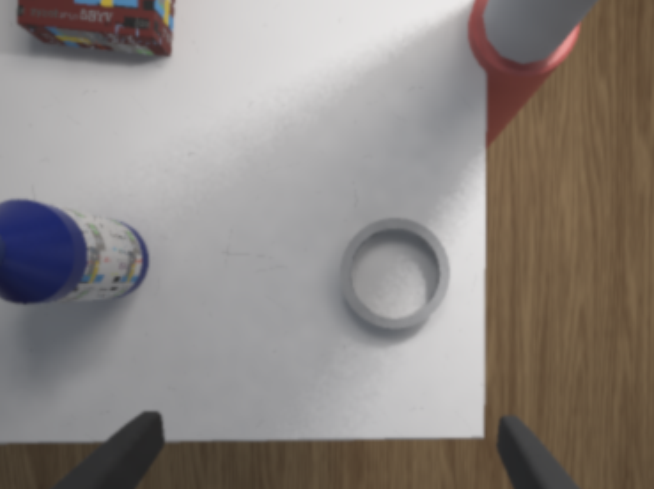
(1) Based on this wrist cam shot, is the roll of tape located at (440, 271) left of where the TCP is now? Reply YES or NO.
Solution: NO
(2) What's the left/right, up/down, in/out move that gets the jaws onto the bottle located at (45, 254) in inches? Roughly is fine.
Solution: 8 inches to the left, 1 inch up and 7 inches forward, relative to the hand.
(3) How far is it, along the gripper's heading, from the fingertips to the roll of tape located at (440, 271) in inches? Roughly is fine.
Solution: About 11 inches, forward only.
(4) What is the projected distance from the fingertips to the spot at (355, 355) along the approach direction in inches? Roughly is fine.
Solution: 11 inches.
